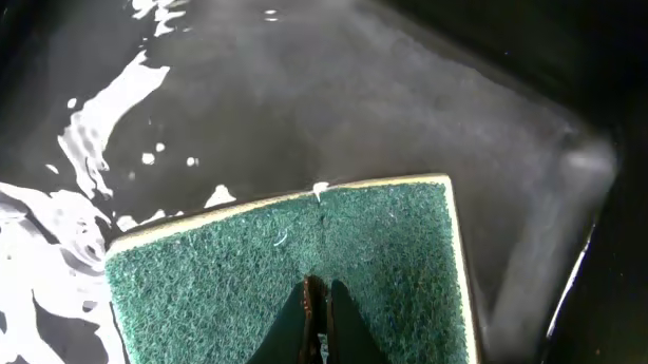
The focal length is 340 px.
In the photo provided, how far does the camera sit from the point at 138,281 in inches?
4.20

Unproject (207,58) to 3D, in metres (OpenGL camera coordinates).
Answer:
(-0.037, 0.039, -0.106)

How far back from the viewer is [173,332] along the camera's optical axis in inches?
4.30

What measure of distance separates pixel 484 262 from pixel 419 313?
0.090ft

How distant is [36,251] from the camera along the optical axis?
104mm

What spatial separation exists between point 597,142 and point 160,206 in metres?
0.14

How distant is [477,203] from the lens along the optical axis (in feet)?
0.36

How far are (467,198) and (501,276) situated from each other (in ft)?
0.09

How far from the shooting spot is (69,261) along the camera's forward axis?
0.343 ft

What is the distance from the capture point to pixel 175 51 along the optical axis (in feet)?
0.34

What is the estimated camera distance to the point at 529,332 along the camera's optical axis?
112mm

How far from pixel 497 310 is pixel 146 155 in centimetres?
12.4

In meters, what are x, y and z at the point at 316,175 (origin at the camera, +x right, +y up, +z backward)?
(-0.003, 0.002, -0.112)

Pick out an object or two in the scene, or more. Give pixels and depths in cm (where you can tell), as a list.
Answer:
- green sponge (216, 274): 10.9 cm
- black tray (479, 85)

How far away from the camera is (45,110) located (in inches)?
3.99
